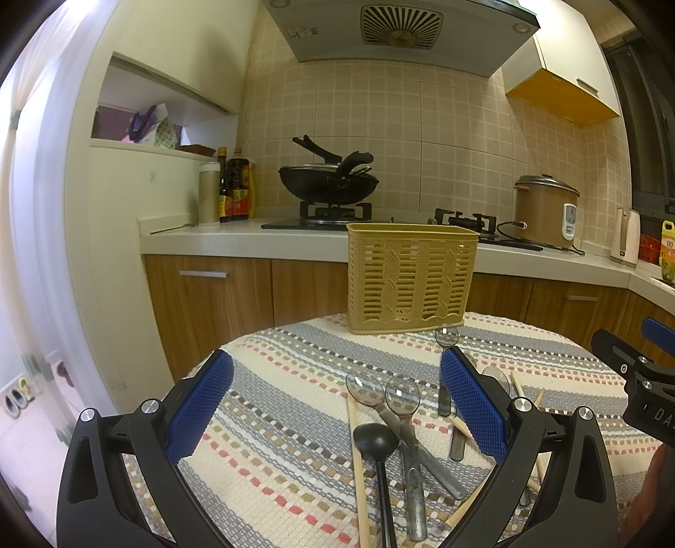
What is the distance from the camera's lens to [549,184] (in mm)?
610

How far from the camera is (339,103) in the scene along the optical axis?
93.0 cm

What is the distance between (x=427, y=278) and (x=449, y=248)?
2.04 inches

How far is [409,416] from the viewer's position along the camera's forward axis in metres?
0.211

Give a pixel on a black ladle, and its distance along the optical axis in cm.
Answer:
(376, 441), 17.7 cm

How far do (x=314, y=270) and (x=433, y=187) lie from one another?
2.433ft

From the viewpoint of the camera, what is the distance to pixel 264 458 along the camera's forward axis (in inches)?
6.49

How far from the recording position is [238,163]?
2.858 feet

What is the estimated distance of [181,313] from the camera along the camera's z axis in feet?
1.996

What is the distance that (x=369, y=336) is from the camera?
1.171ft

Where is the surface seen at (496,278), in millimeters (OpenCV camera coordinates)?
(347, -2, 490)

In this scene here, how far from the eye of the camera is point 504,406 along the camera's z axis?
0.206 feet

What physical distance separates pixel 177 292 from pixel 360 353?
52.7 centimetres

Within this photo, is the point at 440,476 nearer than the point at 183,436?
No

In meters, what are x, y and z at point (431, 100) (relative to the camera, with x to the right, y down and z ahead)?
(0.408, -0.774, 0.875)

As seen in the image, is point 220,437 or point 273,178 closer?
point 220,437

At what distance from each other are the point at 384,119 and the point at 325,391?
1061 millimetres

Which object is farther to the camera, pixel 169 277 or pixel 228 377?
pixel 169 277
